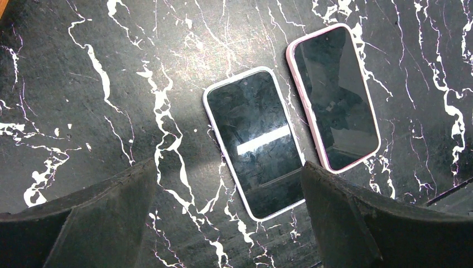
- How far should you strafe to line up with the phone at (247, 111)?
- 1.7 centimeters right to line up with the phone at (247, 111).
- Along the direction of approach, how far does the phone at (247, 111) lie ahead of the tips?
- That'd be 8.9 centimeters.
